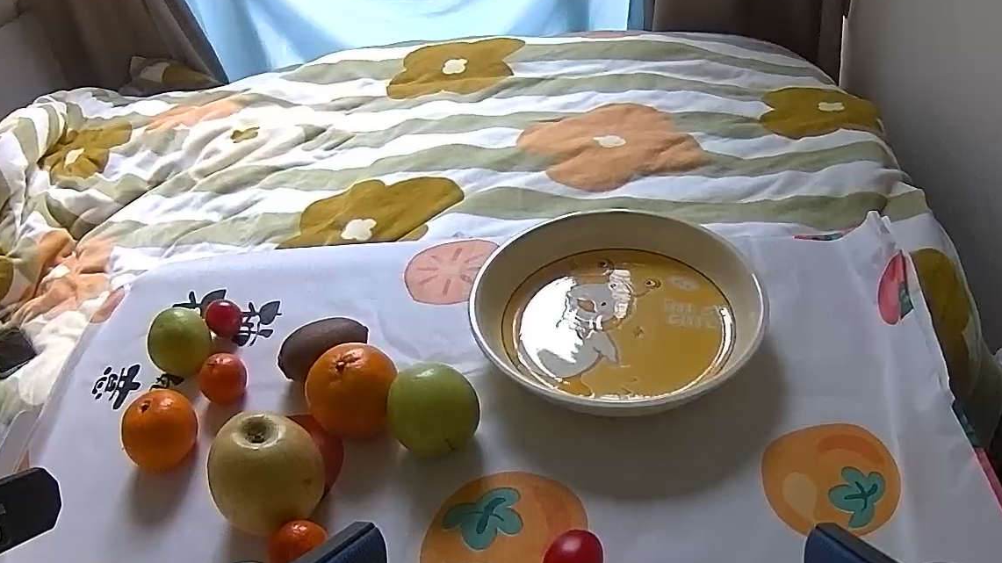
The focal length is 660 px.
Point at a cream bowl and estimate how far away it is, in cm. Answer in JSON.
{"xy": [745, 291], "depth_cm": 44.9}
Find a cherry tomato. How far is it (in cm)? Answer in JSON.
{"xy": [573, 561], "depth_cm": 32.2}
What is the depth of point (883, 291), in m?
0.467
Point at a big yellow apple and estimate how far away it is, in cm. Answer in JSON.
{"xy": [266, 471], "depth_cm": 32.6}
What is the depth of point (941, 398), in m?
0.344
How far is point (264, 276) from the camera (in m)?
0.520
